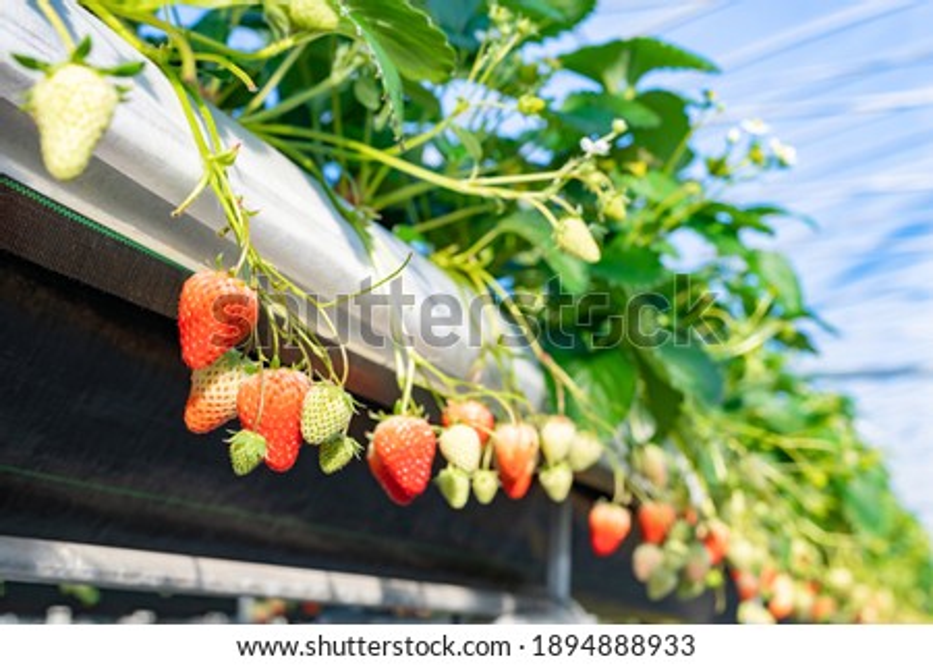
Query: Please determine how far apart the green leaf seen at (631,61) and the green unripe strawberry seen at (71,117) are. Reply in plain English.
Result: 60.9 centimeters or so.
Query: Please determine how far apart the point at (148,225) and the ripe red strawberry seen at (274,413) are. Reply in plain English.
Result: 8.9 centimeters or so.
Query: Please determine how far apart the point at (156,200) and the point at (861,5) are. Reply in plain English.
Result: 99.2 centimeters or so.
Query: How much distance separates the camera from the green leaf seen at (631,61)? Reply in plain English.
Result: Approximately 106.0 centimeters.
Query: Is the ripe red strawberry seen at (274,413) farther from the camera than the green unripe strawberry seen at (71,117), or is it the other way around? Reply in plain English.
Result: I'd go with the ripe red strawberry.
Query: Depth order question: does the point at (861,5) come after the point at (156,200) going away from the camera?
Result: yep
